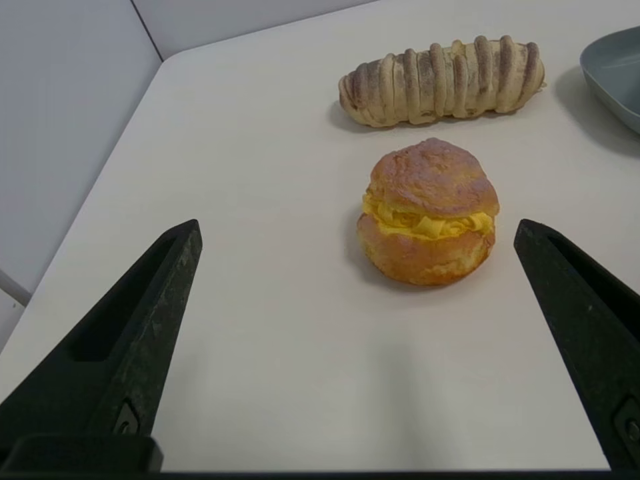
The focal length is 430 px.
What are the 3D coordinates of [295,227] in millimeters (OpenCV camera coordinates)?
(-16, -9, 291)

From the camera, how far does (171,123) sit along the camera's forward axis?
1.477ft

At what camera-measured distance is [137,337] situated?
0.262 feet

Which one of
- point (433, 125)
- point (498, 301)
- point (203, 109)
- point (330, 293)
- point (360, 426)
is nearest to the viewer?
point (360, 426)

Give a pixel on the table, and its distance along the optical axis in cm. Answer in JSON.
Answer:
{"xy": [270, 374], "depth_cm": 21.9}

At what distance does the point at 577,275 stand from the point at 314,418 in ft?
0.461

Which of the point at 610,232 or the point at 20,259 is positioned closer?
the point at 610,232

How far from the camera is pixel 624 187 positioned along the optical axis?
24.5 centimetres

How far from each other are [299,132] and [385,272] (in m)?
0.185

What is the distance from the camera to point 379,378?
0.203 metres

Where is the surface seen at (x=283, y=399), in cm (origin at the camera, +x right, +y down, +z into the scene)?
(-1.8, 7.8, 20.8)

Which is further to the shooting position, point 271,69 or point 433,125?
point 271,69

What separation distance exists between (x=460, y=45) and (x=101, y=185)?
1.089ft

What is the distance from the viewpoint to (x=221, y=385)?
222mm

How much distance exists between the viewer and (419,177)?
8.27 inches

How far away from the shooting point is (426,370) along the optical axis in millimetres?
201

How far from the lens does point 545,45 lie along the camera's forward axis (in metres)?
0.374

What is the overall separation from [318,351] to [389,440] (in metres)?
0.057
